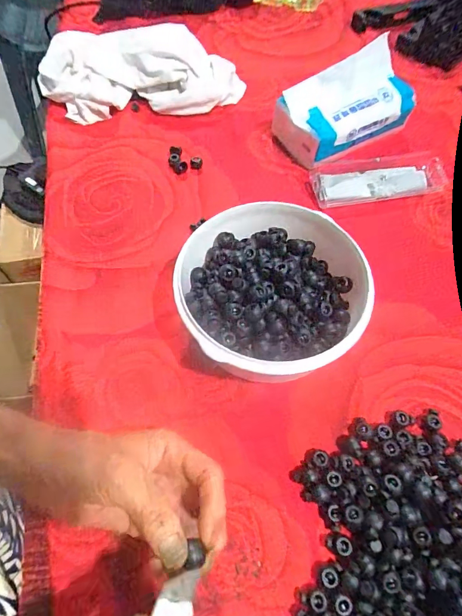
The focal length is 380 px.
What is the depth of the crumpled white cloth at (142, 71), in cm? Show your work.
Opposite edges: (37, 81), (235, 65)
True span ≈ 26.8 cm
Apparent span = √((235 − 37)² + (81 − 65)²) = 199 px
Depth = focal length × true span ÷ apparent span = 380 × 26.8 ÷ 199 = 51.2 cm
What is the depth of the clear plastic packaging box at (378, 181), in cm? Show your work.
Opposite edges: (311, 188), (444, 170)
True span ≈ 16.2 cm
Apparent span = √((444 − 311)² + (188 − 170)²) = 134 px
Depth = focal length × true span ÷ apparent span = 380 × 16.2 ÷ 134 = 45.9 cm
